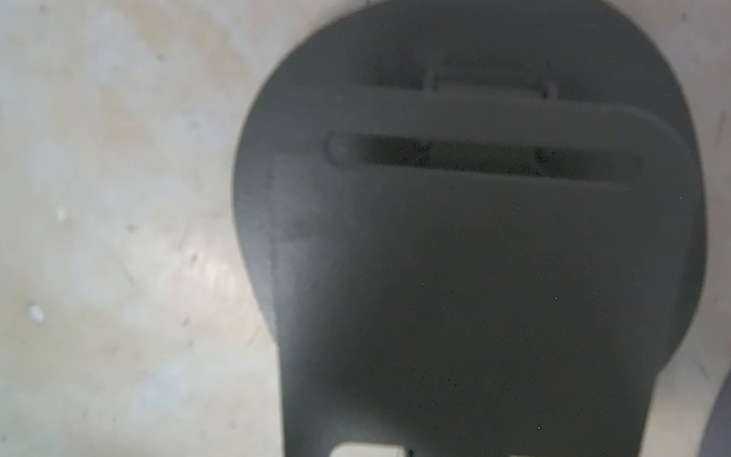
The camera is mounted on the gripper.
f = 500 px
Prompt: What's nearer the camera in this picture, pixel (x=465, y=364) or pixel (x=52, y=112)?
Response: pixel (x=465, y=364)

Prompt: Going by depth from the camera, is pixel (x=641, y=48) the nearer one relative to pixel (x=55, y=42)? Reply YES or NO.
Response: YES

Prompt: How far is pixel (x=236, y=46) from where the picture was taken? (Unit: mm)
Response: ~91mm

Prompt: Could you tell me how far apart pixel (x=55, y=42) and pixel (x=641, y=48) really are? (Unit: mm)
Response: ~101mm

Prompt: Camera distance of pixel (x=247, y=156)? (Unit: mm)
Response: ~95mm

